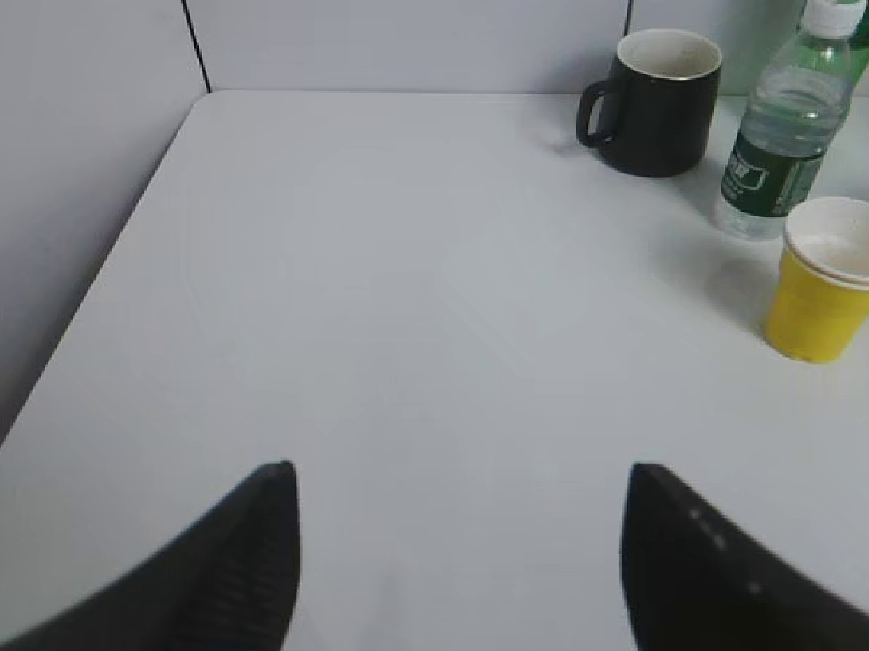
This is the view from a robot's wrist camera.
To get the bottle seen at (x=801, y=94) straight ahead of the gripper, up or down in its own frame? up
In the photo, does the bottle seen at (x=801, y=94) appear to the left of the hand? no
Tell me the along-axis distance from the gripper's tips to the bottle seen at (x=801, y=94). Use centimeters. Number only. 37.9
